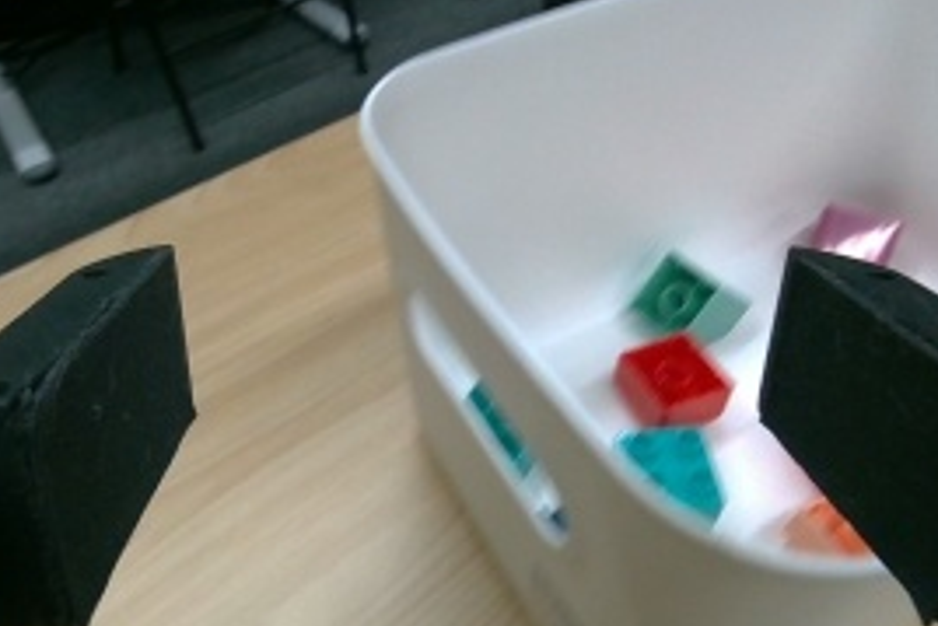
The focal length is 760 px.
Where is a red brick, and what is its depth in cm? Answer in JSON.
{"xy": [677, 379], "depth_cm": 29.0}
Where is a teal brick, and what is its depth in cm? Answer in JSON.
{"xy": [691, 299], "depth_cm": 31.5}
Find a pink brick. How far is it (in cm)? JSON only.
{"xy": [852, 229], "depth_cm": 33.0}
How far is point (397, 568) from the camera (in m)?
0.276
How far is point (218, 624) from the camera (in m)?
0.266
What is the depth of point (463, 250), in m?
0.270
